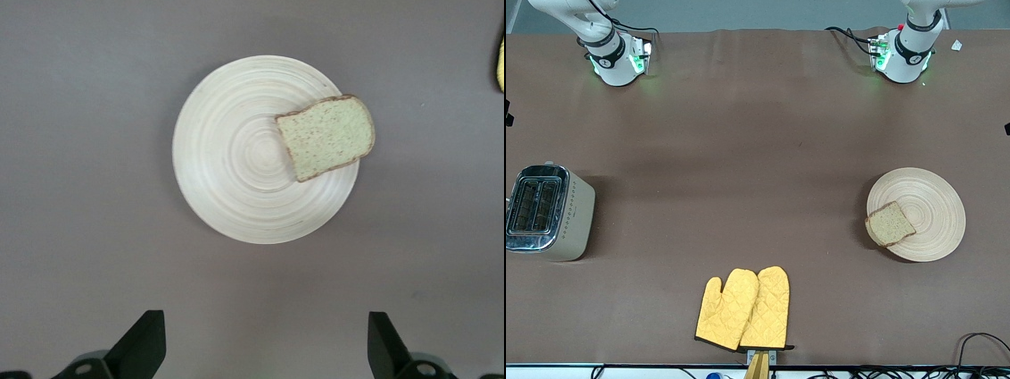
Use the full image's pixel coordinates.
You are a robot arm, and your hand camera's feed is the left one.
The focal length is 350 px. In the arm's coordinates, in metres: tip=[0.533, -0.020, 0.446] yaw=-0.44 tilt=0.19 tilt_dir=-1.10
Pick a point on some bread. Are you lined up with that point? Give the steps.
Bread: pixel (326, 137)
Where the gripper would land: (243, 187)
Gap right in the picture ≈ 0.135 m
Gap up in the picture ≈ 0.081 m
Picture right, in the arm's axes = (cos(yaw), sin(yaw)) = (cos(-0.44), sin(-0.44)) = (0.905, -0.426)
Picture up, in the arm's axes = (-sin(yaw), cos(yaw)) = (0.426, 0.905)
Move = gap right × picture right + gap up × picture up = 0.135 × (0.905, -0.426) + 0.081 × (0.426, 0.905) = (0.157, 0.016) m
Target = tip + move = (0.533, -0.020) + (0.157, 0.016) = (0.690, -0.004) m
Distance to move = √(0.157² + 0.016²) = 0.158 m
Lined up (within 0.02 m)? 0.158 ≥ 0.02, so no
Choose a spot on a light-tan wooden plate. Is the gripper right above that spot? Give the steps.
Light-tan wooden plate: pixel (231, 153)
Where the gripper would land: (243, 187)
Gap right in the picture ≈ -0.017 m
Gap up in the picture ≈ 0.058 m
Picture right, in the arm's axes = (cos(yaw), sin(yaw)) = (cos(-0.44), sin(-0.44)) = (0.905, -0.426)
Picture up, in the arm's axes = (-sin(yaw), cos(yaw)) = (0.426, 0.905)
Move = gap right × picture right + gap up × picture up = -0.017 × (0.905, -0.426) + 0.058 × (0.426, 0.905) = (0.009, 0.060) m
Target = tip + move = (0.533, -0.020) + (0.009, 0.060) = (0.542, 0.040) m
Distance to move = √(0.009² + 0.060²) = 0.061 m
Lined up (within 0.02 m)? 0.061 ≥ 0.02, so no
